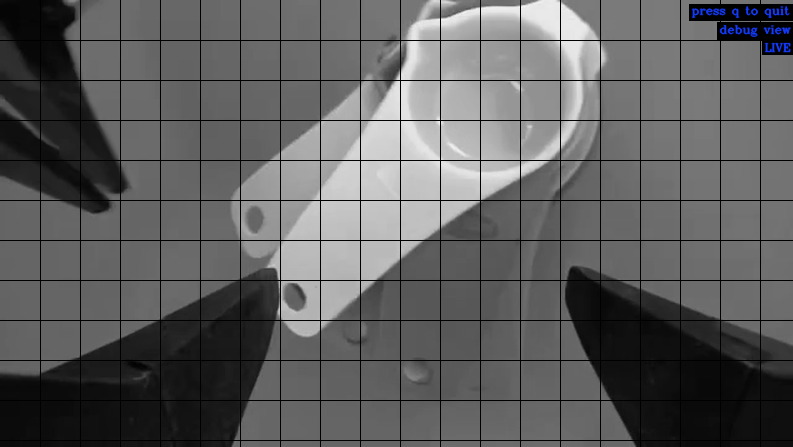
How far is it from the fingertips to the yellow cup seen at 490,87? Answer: Roughly 2.8 inches
